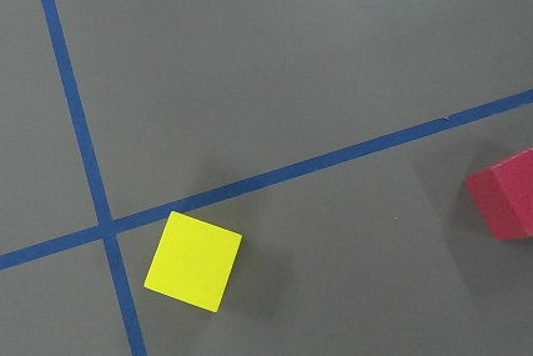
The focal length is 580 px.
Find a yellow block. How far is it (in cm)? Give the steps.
Pixel: (195, 254)
Edge pixels: (179, 300), (207, 222)
Size in pixels = √((207 − 179)² + (300 − 222)²) = 83 px
Actual size ≈ 5.2 cm
Distance from the camera = focal length × actual size ÷ size in pixels = 580 × 5.2 ÷ 83 = 36.3 cm
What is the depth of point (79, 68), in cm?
45.5
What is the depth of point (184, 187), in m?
0.436
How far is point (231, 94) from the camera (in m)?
0.453
